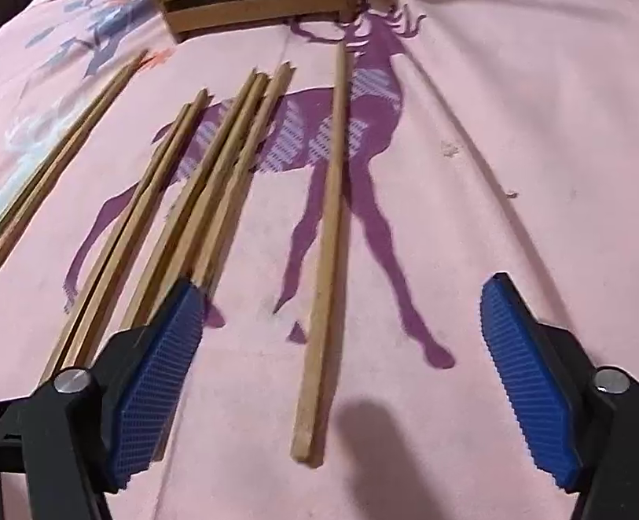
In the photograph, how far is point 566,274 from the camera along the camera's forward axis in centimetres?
15.1

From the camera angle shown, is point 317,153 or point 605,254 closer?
point 605,254

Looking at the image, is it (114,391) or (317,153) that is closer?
(114,391)

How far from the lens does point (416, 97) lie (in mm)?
215

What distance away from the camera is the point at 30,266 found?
0.747 ft

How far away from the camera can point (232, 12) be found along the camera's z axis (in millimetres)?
295

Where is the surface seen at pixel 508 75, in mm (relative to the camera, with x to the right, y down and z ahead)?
(91, -85, 207)

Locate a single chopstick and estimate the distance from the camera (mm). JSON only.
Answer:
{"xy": [330, 223], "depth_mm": 190}

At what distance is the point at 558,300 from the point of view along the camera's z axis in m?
0.147

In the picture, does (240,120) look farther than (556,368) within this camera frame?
Yes

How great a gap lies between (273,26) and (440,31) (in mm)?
121

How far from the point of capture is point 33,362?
19.3 centimetres

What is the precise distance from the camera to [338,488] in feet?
0.452

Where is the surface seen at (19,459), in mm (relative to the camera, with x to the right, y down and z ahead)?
(-53, 39, 70)

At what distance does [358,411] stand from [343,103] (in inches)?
5.73

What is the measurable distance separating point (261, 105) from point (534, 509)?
0.738ft

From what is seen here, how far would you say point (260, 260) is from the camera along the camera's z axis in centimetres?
19.3

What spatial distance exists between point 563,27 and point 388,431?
220 millimetres
